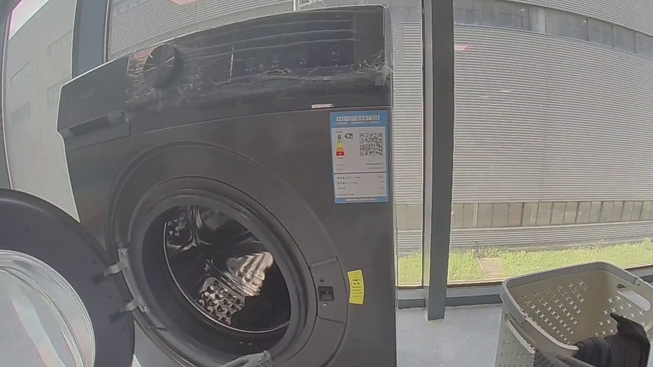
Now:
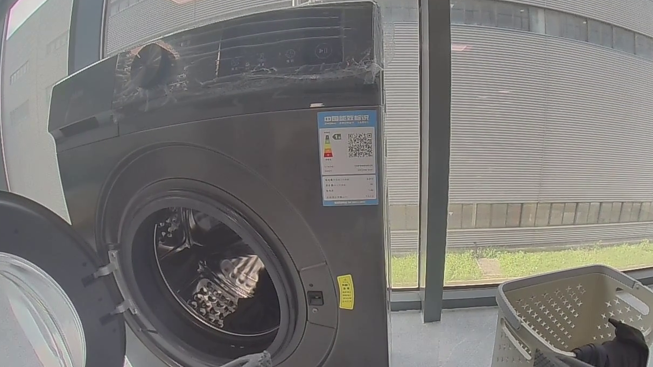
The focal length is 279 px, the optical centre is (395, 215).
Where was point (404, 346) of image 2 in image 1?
[407, 343]
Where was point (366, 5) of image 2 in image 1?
[377, 8]
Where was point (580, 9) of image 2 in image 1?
[581, 10]
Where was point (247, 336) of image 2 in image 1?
[255, 332]
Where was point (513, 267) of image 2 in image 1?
[514, 266]
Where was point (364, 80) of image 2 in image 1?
[375, 81]
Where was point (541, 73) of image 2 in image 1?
[542, 73]
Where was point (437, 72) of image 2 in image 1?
[441, 73]
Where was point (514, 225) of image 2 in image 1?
[515, 225]
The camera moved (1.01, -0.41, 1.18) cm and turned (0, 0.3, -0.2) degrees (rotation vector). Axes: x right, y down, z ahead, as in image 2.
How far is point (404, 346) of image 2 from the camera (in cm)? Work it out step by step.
Match in image 1: (407, 343)
Lens distortion: too large to triangulate
Depth by eye ≈ 90.7 cm
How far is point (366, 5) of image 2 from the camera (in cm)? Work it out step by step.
Match in image 1: (377, 8)
Lens distortion: too large to triangulate
Depth by eye ≈ 27.4 cm
